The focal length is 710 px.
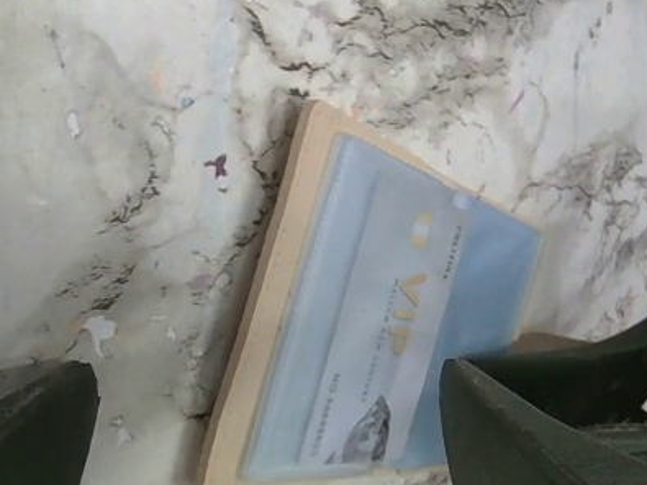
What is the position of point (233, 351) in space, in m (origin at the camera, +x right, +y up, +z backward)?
(-0.023, -0.028, -0.179)

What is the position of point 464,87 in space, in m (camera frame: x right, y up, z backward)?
(0.046, 0.051, -0.241)

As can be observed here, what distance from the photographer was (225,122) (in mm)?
167

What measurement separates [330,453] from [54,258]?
0.345 ft

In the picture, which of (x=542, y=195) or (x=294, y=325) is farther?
(x=542, y=195)

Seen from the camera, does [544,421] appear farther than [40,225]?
No

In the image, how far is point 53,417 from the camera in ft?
0.395

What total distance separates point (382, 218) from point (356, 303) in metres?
0.026

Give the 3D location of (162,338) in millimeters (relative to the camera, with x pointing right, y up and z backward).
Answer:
(-38, -22, -164)

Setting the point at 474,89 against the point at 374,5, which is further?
the point at 474,89

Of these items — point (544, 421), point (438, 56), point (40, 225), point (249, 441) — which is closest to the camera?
point (544, 421)

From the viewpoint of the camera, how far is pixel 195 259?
0.167 m

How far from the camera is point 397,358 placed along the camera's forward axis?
8.82 inches

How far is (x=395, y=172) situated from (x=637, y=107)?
21.4cm

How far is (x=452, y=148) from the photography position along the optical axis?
0.798 feet

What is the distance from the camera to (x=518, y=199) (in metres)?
0.287

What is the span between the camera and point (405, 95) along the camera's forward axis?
0.217m

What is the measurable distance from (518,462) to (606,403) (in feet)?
0.667

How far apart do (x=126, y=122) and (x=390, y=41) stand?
0.298 ft

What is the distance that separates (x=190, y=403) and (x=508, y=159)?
0.160m

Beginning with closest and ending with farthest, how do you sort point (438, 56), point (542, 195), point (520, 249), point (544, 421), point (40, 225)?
point (544, 421) < point (40, 225) < point (438, 56) < point (520, 249) < point (542, 195)

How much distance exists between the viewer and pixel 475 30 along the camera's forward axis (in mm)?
240

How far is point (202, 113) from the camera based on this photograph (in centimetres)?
16.1
